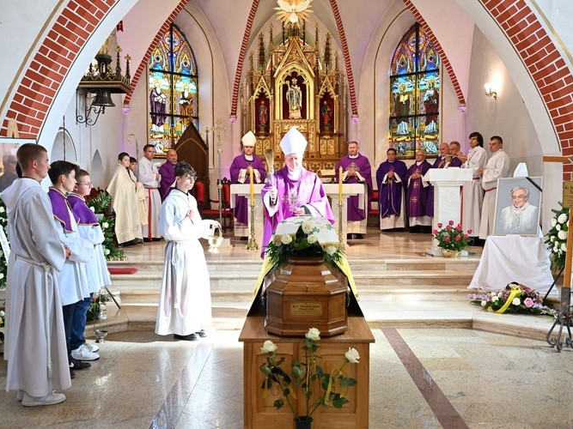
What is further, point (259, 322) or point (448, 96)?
point (448, 96)

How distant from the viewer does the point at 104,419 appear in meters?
3.97

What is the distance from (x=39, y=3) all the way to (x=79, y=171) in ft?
10.1

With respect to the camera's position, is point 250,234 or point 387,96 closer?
point 250,234

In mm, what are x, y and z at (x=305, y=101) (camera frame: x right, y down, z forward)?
(517, -3085, 16465)

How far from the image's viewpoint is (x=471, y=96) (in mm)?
13524

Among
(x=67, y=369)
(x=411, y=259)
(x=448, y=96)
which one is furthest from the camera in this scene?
(x=448, y=96)

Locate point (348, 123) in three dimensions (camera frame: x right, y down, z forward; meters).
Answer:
(1.72, -2.52, 16.72)

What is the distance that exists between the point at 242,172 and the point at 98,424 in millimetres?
7717

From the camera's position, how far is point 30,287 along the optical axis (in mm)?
4059

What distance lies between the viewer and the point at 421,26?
13940mm

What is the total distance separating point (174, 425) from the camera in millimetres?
3876

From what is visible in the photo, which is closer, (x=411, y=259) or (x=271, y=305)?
(x=271, y=305)

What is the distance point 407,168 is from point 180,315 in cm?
1011

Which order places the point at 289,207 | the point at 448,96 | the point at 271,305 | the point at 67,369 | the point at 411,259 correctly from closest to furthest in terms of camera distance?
the point at 271,305, the point at 67,369, the point at 289,207, the point at 411,259, the point at 448,96

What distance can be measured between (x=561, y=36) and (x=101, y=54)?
702 cm

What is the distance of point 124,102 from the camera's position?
46.8 feet

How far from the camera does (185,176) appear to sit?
18.6ft

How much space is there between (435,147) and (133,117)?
24.9 feet

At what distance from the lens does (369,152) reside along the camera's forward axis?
16.5 m

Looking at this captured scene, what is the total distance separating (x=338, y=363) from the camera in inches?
133

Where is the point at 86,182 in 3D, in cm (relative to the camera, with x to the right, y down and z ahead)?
(-172, -28, 520)

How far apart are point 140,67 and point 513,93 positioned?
8.26 metres
